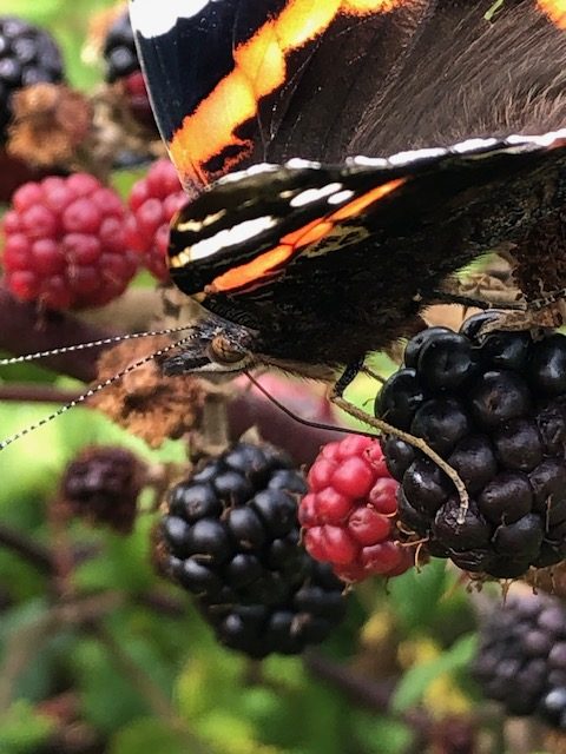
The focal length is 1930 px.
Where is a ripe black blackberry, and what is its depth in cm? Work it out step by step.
Pixel: (249, 554)
Edge pixels: (206, 464), (294, 653)
Size in pixels = sqrt((294 - 206)**2 + (653 - 464)**2) = 208 px
True size ~ 1.8 cm
Depth = focal length * true size / size in pixels = 1930 * 1.8 / 208 = 16.7 cm
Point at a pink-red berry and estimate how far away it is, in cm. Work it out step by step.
Pixel: (353, 511)
Edge pixels: (341, 441), (366, 577)
Size in pixels = sqrt((366 - 341)**2 + (577 - 441)**2) = 138 px
True size ~ 1.1 cm
Depth = focal length * true size / size in pixels = 1930 * 1.1 / 138 = 15.4 cm
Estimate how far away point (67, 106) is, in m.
0.191
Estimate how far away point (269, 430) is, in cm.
17.3
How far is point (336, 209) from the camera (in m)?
0.126
